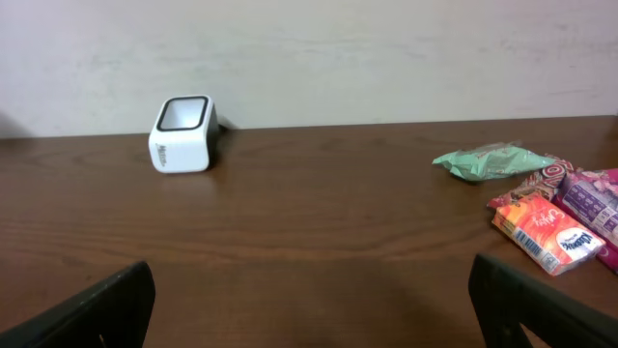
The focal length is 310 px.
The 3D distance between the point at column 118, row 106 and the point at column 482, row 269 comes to 689 mm.
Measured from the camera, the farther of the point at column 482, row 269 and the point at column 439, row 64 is the point at column 439, row 64.
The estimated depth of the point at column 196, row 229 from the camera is 374 mm.
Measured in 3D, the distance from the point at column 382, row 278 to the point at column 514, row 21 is 488 mm.
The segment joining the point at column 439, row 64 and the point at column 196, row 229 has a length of 480 mm.
